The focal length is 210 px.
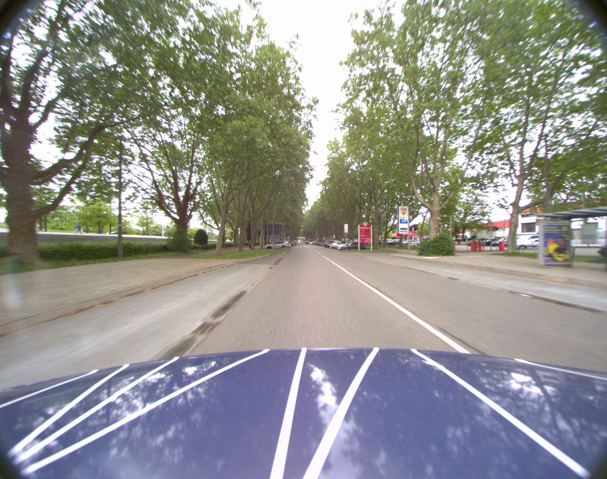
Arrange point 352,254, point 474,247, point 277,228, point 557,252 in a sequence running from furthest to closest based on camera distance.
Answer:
1. point 277,228
2. point 474,247
3. point 352,254
4. point 557,252

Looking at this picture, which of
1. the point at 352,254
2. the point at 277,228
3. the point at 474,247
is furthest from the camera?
the point at 277,228

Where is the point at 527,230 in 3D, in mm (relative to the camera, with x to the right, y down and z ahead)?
(52424, -2638, 50029)

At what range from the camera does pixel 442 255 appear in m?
17.8

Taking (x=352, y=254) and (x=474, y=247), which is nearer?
(x=352, y=254)

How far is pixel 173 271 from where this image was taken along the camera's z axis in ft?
33.9

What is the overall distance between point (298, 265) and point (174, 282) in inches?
298

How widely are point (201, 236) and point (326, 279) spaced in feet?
101

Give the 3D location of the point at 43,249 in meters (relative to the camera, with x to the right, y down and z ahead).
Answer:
(-15.13, 0.42, 12.37)

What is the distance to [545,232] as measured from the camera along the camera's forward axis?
31.5ft

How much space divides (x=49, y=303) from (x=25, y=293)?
6.08ft

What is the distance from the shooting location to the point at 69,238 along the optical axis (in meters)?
24.0

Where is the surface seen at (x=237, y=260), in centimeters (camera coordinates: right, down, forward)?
(-490, 139, 1552)

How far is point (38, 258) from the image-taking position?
36.5ft

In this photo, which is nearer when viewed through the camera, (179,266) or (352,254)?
(179,266)

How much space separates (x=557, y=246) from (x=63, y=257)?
1037 inches

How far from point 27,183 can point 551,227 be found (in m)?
24.5

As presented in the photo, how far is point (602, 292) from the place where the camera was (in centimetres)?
669

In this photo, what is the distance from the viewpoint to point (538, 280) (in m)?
8.40

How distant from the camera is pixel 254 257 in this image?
725 inches

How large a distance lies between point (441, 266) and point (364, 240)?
17071 millimetres

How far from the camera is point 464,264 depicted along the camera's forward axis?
1274cm

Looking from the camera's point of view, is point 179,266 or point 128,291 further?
point 179,266
